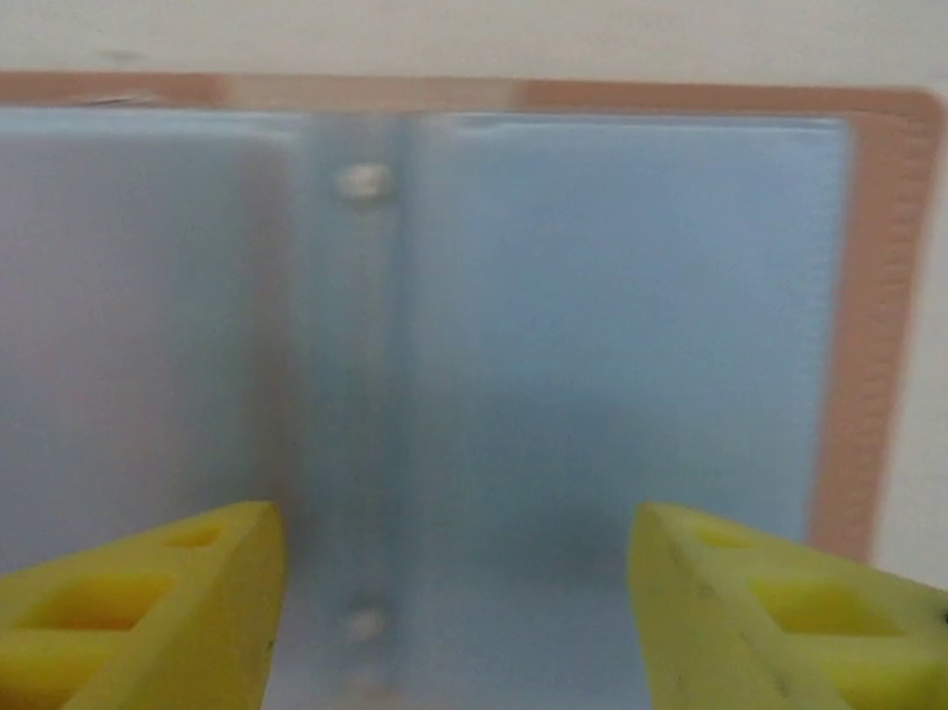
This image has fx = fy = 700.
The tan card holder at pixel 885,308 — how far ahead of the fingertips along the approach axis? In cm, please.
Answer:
2.3
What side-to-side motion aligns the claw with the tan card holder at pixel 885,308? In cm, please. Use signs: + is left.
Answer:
-6.4
